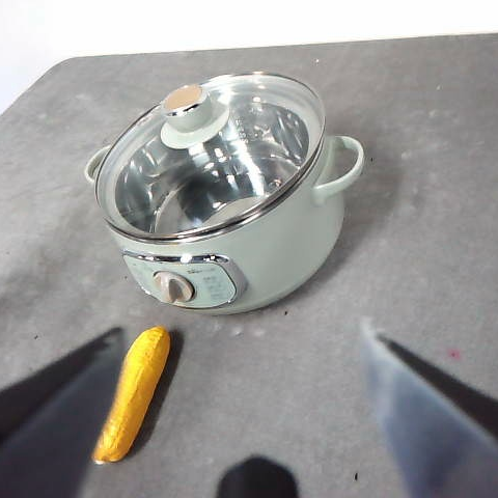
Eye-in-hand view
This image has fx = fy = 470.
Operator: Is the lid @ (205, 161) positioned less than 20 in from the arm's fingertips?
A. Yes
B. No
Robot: A. Yes
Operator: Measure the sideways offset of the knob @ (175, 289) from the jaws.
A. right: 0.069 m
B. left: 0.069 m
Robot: B. left: 0.069 m
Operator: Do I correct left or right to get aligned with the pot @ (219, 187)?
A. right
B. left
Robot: B. left
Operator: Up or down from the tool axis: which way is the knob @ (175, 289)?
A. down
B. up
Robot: A. down
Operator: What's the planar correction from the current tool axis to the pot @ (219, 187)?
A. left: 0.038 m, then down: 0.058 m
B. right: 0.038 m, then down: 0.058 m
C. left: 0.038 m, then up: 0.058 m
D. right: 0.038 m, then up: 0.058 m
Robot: A. left: 0.038 m, then down: 0.058 m
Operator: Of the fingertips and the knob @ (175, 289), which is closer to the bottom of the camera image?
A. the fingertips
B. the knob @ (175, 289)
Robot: A. the fingertips
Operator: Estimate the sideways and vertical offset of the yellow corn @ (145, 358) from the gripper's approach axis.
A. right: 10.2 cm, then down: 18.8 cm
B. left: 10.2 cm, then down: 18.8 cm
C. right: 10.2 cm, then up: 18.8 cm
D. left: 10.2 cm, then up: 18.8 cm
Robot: B. left: 10.2 cm, then down: 18.8 cm
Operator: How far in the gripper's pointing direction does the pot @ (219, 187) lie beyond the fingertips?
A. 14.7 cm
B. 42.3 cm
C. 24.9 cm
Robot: B. 42.3 cm
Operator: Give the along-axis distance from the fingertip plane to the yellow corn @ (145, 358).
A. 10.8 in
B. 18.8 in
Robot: A. 10.8 in
